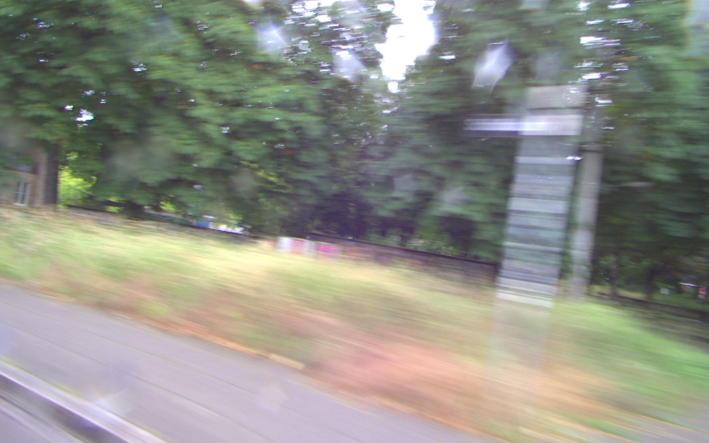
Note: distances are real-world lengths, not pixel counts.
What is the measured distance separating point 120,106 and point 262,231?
1403cm

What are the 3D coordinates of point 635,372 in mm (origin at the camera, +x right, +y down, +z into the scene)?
(3608, 1864, 5489)

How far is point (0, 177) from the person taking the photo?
1286 centimetres

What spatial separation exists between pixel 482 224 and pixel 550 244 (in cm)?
328

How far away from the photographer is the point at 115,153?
632 inches

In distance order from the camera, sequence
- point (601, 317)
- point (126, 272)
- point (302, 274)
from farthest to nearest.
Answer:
point (126, 272) > point (601, 317) > point (302, 274)

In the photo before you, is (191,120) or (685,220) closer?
(191,120)

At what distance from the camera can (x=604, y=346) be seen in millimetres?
5525

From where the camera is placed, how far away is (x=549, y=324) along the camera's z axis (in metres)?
5.75

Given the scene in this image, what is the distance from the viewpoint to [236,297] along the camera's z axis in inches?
230

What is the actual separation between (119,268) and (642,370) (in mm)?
7984

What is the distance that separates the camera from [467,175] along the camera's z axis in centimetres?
1157

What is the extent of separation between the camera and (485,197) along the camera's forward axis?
11.5 m

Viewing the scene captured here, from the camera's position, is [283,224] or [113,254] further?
[283,224]

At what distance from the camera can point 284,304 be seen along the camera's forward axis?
17.6 feet

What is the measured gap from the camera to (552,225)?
12.3 m

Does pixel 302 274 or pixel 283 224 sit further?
pixel 283 224

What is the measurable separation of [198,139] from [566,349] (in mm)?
10646

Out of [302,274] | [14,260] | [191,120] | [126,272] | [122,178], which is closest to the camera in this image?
[302,274]

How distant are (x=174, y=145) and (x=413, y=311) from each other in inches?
363

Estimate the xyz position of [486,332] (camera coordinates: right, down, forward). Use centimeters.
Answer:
(166, 135, 547)

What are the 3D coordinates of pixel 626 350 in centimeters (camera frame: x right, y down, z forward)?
(367, 167, 578)

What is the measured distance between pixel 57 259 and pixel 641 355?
10044 mm
